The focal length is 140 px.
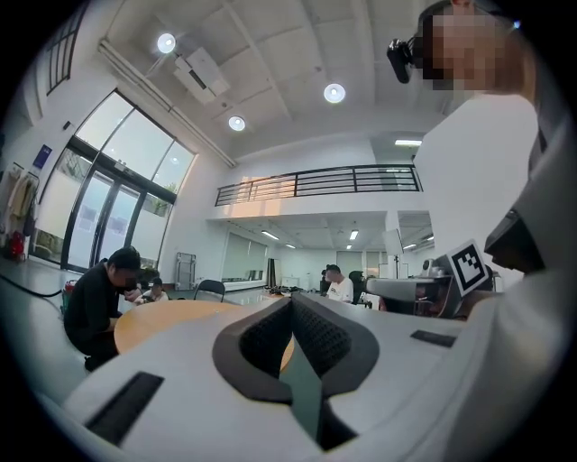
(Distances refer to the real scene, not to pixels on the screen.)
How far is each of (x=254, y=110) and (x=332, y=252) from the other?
7063 mm

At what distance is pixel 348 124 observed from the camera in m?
3.286

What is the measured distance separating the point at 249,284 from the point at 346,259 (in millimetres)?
5323

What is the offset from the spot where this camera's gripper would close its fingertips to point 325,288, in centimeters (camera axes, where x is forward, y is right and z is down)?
(604.6, 172.1, 277.7)

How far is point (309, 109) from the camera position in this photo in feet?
11.996

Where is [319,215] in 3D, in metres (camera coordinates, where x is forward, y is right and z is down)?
(2.995, 0.662, -0.320)

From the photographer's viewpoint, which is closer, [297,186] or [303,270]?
[297,186]

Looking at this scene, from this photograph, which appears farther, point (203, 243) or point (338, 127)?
point (203, 243)

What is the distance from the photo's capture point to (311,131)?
3.674 meters

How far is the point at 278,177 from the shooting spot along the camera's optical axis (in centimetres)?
376.3

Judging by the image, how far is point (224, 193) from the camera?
449.3 centimetres

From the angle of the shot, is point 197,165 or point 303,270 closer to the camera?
point 197,165

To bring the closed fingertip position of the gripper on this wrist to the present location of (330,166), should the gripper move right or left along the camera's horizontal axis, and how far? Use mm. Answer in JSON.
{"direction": "right", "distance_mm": 1077}

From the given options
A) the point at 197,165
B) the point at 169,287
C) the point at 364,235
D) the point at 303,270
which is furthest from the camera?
the point at 303,270

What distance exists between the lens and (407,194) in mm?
2347

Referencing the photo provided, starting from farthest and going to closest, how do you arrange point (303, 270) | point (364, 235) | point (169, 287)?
point (303, 270), point (364, 235), point (169, 287)

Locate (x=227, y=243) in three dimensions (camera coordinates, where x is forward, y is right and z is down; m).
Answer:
(5.153, -2.480, 0.546)

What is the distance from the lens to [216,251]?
15.315ft

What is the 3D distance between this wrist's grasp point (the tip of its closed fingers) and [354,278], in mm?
2041

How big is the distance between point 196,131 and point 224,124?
51.57 inches

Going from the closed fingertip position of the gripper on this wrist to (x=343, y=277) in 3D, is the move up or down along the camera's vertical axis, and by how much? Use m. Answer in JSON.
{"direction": "down", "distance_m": 0.639}

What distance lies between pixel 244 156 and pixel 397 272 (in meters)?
5.439

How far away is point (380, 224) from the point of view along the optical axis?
3624 mm

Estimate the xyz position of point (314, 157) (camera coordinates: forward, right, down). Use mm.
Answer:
(3651, 701, -2085)

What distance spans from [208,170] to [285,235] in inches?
156.26

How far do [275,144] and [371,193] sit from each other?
130.47 inches

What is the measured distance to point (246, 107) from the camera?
3.552 meters
